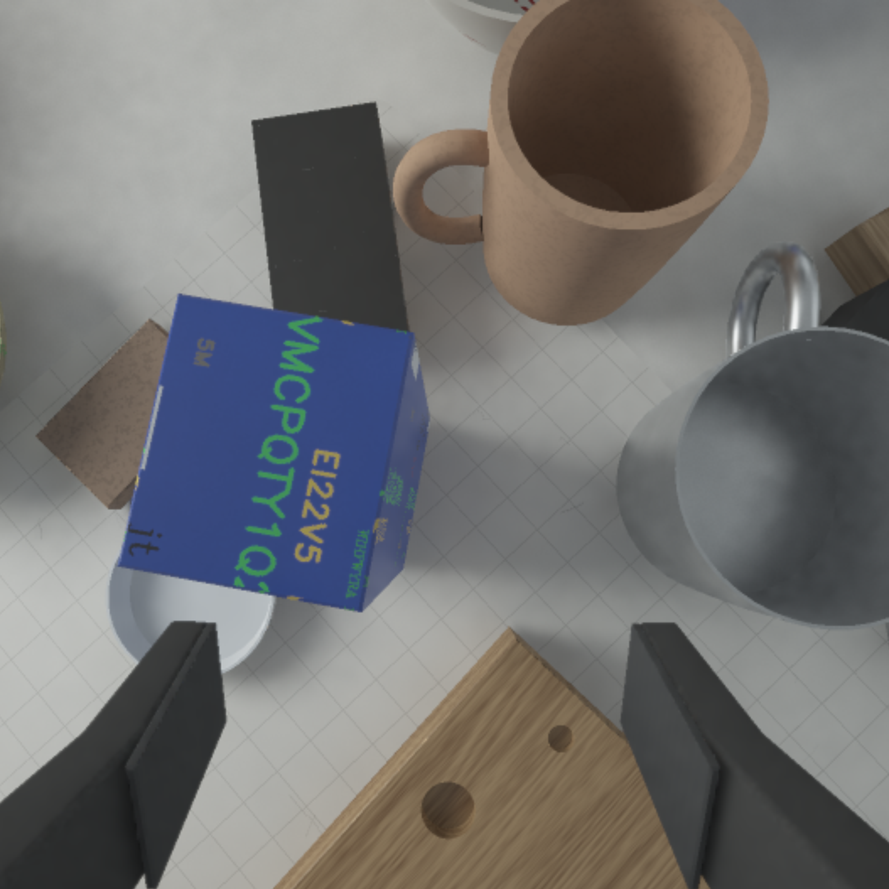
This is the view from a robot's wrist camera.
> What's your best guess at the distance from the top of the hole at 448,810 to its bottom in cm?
0.8 centimeters
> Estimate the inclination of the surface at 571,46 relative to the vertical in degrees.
0 deg
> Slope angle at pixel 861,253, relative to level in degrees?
90 deg
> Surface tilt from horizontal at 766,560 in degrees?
0 deg
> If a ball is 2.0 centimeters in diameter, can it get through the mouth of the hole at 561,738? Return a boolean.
false
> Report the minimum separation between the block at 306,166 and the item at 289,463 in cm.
0.6 centimeters
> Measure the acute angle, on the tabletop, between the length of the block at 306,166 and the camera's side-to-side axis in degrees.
82 deg
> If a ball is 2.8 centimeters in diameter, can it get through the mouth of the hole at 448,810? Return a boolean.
false
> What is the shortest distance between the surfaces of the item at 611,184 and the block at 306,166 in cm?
0.8 centimeters
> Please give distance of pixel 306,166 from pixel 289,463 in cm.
16.0 centimeters
